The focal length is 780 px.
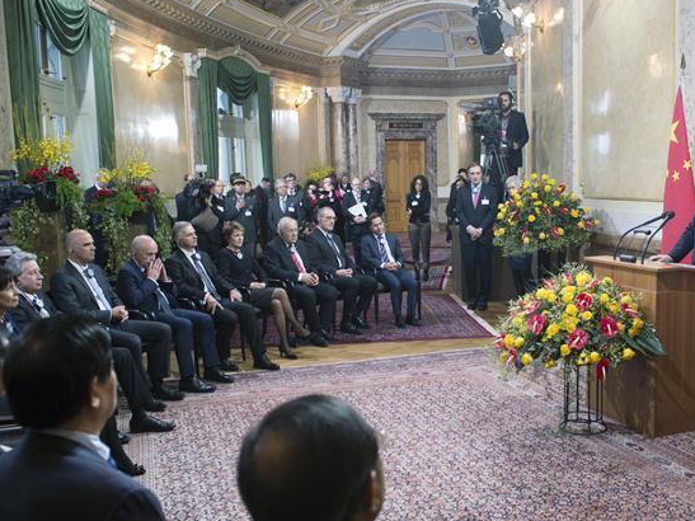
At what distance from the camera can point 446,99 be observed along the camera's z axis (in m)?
19.5

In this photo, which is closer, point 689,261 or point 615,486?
point 615,486

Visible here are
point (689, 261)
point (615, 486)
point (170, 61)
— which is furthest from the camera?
point (170, 61)

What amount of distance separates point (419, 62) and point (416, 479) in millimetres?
16623

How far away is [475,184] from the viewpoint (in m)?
8.49

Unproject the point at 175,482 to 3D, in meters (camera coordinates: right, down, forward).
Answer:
(-0.79, 1.03, 3.69)

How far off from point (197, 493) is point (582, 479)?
1728mm

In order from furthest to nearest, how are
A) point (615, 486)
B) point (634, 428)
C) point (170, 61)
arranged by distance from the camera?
point (170, 61) > point (634, 428) > point (615, 486)

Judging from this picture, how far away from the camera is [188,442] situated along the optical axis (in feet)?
14.0

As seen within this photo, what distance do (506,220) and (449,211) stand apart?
5.54 feet

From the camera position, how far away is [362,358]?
20.2 ft

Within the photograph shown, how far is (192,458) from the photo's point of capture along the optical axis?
403 centimetres

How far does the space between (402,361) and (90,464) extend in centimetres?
464

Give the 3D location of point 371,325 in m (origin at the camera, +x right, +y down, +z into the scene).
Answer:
(0.24, 0.64, 7.57)

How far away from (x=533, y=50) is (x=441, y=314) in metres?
3.72

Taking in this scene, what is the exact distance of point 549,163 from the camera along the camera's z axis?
8.85 meters

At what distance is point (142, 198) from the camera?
8497 millimetres

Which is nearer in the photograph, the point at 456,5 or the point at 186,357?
the point at 186,357

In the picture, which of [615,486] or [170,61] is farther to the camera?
[170,61]

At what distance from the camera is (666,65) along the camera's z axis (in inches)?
231

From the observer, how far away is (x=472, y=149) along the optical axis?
19298 millimetres

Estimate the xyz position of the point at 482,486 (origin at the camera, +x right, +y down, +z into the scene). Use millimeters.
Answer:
(601, 1007, 3411)

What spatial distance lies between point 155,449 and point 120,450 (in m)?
0.42
